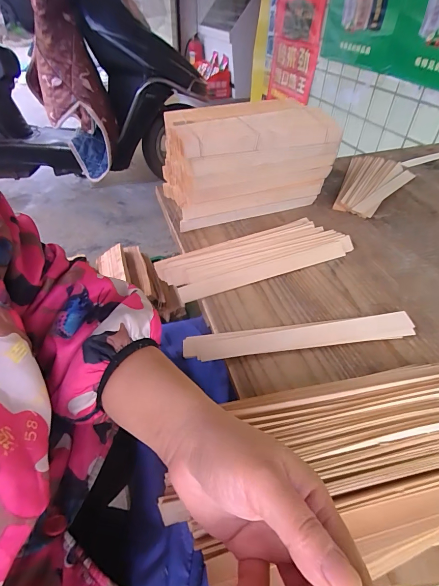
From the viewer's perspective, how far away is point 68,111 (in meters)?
1.20

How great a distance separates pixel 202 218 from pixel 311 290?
0.713 ft

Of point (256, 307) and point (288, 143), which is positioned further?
point (288, 143)

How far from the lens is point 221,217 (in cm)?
54.6

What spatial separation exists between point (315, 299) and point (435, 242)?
0.25 metres

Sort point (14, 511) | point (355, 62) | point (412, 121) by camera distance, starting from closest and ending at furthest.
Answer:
point (14, 511), point (412, 121), point (355, 62)

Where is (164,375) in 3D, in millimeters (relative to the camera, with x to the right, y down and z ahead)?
(-39, 58, 233)

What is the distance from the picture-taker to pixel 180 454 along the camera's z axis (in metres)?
0.20

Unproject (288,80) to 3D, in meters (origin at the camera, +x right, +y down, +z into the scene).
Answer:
(0.309, -0.949, 1.473)

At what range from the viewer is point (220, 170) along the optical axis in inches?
19.33

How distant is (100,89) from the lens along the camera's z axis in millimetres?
1359

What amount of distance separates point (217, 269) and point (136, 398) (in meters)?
0.25

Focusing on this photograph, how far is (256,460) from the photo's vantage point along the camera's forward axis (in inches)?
6.64

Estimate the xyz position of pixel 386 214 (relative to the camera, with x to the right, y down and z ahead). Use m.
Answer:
(0.288, -0.136, 0.568)

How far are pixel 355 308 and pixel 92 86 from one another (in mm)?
1346

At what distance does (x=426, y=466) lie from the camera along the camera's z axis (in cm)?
25.2

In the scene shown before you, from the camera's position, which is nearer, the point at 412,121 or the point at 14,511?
the point at 14,511

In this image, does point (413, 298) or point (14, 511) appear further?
point (413, 298)

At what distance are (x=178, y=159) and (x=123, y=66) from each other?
1080mm

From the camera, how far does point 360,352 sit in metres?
0.36

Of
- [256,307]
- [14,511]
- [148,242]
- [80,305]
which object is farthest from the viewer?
[148,242]

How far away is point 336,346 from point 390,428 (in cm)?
10.6

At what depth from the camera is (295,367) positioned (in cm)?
34.7
